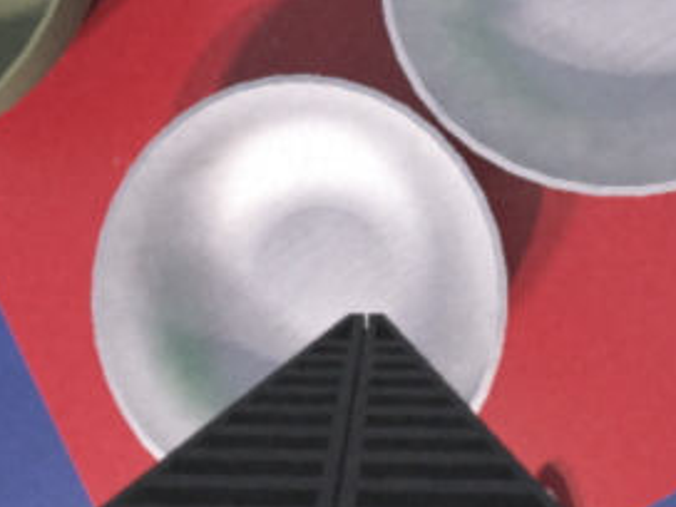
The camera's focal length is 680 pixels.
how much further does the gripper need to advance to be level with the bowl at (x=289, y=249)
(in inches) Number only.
4.0
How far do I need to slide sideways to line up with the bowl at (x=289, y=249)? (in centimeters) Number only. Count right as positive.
-3.9
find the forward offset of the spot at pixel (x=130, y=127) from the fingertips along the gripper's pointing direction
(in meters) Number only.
0.142
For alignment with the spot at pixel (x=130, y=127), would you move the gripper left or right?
left
